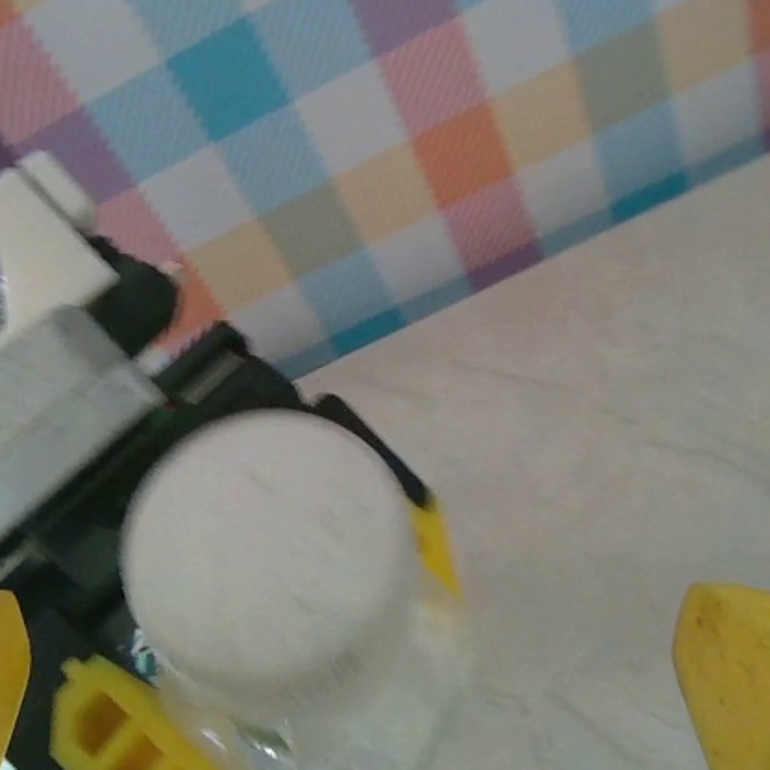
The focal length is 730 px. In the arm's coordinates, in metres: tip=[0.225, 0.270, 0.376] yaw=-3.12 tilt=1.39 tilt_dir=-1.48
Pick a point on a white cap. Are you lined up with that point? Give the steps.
White cap: at (273, 545)
Going straight down, the gripper lands at: (362, 644)
Offset right in the picture: about -0.011 m
Offset up in the picture: about 0.014 m
Picture right, in the arm's axes = (cos(yaw), sin(yaw)) = (cos(-3.12), sin(-3.12)) = (-1.000, -0.022)
Picture up, in the arm's axes = (-sin(yaw), cos(yaw)) = (0.022, -1.000)
Move = offset right * picture right + offset up * picture up = -0.011 * (-1.000, -0.022) + 0.014 * (0.022, -1.000) = (0.011, -0.014) m
Target = tip + move = (0.225, 0.270) + (0.011, -0.014) = (0.236, 0.256) m
Length of the move = sqrt(0.011^2 + (-0.014)^2) = 0.018 m
Lined up (within 0.02 m)? 0.018 < 0.02, so yes
